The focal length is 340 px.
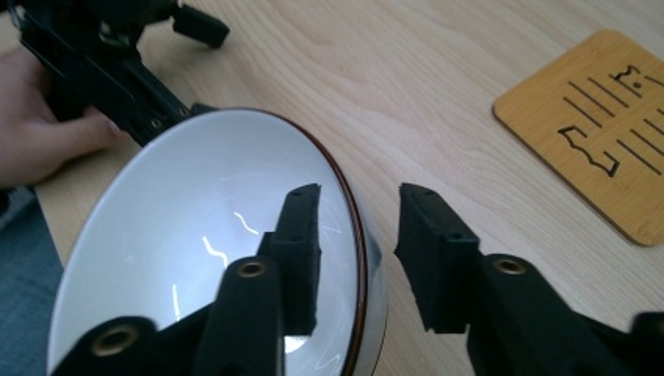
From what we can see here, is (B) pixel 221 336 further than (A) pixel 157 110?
No

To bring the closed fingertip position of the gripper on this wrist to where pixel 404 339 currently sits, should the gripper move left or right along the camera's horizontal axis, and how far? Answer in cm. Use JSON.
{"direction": "right", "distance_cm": 3.5}

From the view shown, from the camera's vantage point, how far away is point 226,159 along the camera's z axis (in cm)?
16.9

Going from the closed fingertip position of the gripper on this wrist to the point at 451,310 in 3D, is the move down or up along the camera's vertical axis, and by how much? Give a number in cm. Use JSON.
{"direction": "down", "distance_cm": 2.2}

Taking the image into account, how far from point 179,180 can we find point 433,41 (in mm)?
238

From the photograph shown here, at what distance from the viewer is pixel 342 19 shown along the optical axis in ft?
1.006

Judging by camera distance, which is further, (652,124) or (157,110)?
(652,124)

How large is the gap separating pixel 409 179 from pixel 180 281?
160 mm

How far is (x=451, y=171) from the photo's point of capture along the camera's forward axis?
24.4 centimetres

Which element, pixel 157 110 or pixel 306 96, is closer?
pixel 157 110

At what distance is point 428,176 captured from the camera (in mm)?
243

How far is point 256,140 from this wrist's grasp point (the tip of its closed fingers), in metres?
0.072

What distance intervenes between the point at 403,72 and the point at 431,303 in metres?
0.237

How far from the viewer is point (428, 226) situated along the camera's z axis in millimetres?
80

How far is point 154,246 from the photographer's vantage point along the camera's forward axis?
0.176 m

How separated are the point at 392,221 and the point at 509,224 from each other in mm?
78

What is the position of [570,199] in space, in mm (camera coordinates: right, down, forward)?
(164, 8, 232)

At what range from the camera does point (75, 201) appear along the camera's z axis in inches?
9.60

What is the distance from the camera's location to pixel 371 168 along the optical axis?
248 mm

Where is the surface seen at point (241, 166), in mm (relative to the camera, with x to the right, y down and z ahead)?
(-45, -10, 171)

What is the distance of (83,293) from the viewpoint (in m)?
0.155

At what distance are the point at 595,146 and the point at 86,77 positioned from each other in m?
0.336

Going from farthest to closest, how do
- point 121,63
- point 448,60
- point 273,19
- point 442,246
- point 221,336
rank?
point 273,19
point 448,60
point 121,63
point 442,246
point 221,336

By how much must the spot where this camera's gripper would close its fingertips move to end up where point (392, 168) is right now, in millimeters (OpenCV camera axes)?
(35, -21, 135)

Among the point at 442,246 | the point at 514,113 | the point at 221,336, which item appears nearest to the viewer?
the point at 221,336

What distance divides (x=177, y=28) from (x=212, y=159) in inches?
6.56

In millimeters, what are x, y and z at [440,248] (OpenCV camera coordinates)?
(24, 13, 74)
